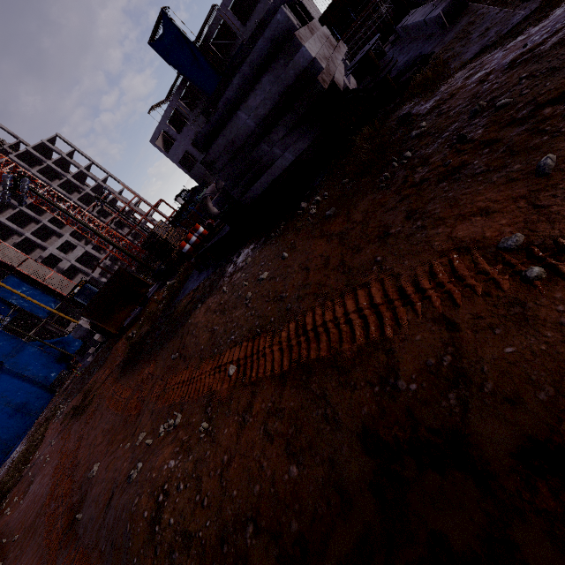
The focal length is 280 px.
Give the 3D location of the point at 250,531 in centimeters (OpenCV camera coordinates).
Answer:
(-26, 203, 230)

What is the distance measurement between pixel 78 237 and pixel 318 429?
7264 centimetres

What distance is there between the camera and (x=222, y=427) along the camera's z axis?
3416 millimetres

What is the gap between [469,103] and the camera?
376 centimetres

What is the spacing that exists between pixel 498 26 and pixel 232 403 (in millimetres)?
6982

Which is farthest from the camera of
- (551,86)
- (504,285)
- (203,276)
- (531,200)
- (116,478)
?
(203,276)

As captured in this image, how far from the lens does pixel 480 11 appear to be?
549 cm

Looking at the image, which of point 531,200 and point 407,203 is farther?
point 407,203

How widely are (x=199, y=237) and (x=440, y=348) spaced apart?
1856 cm

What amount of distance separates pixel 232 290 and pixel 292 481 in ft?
14.8

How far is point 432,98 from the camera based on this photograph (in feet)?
15.1

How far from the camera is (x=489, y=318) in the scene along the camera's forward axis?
182 centimetres

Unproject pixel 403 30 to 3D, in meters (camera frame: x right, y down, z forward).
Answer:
(3.80, -7.90, 8.85)

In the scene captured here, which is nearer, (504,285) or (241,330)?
(504,285)

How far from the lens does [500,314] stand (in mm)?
1782

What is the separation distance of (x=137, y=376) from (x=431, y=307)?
8992 millimetres

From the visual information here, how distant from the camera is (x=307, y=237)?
5.20 metres

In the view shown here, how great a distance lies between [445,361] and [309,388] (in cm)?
134

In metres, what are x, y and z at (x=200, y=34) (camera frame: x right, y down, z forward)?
(-9.14, -27.71, 31.61)

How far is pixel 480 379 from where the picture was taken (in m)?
1.63

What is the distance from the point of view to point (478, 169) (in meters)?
2.86

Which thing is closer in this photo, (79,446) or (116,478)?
(116,478)

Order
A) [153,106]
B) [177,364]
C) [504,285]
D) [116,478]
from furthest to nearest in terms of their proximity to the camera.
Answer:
[153,106] → [177,364] → [116,478] → [504,285]
